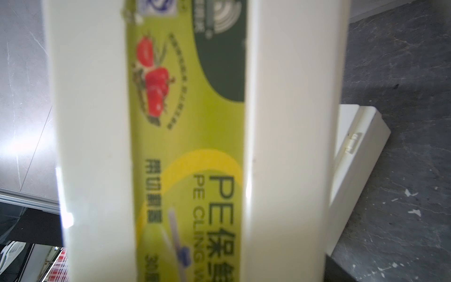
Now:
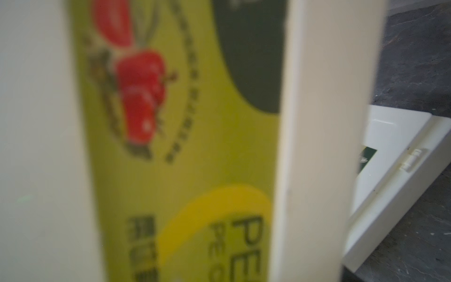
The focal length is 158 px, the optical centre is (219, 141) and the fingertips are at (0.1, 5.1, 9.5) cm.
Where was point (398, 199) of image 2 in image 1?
[350, 177]
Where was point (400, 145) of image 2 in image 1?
[343, 133]
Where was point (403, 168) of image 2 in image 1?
[347, 150]
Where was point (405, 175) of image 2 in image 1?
[350, 156]
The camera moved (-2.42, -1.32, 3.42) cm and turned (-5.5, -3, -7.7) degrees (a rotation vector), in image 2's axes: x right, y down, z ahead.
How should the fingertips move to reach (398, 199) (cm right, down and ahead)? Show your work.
In image 1: (350, 177)
Lens distortion: small
Corrected for the turn = (350, 177) rotated by (5.5, 3, 7.7) degrees = (356, 181)
Parallax in x = 356 - 398 = -42 px
Pixels from centre = 356 - 219 = 137 px
Depth = (focal length * move right - pixels from centre * move ahead) / parallax = (158 * (-2.42) - 137 * 3.42) / (-42) = (-382.36 - 468.54) / (-42) = -850.9 / (-42) = 20.3 cm
Right of the camera ≈ 23.1 cm
Down from the camera ≈ 7.0 cm
Offset = (right, down, depth) - fingertips = (23.1, 7.0, 20.3) - (0.1, 5.1, 9.5) = (23.0, 1.9, 10.8) cm
Between the fingers? no
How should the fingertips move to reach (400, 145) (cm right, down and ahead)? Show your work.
In image 1: (343, 133)
Lens distortion: small
Corrected for the turn = (343, 133) rotated by (5.5, 3, 7.7) degrees = (359, 135)
Parallax in x = 359 - 400 = -41 px
Pixels from centre = 359 - 219 = 140 px
Depth = (focal length * move right - pixels from centre * move ahead) / parallax = (158 * (-2.42) - 140 * 3.42) / (-41) = (-382.36 - 478.8) / (-41) = -861.16 / (-41) = 21.0 cm
Right of the camera = (x - centre x) * depth / focal length = (400 - 219) * 21.0 / 158 = 24.1 cm
Down from the camera = (y - centre y) * depth / focal length = (145 - 141) * 21.0 / 158 = 0.5 cm
Offset = (right, down, depth) - fingertips = (24.1, 0.5, 21.0) - (0.1, 5.1, 9.5) = (24.0, -4.6, 11.5) cm
Between the fingers? no
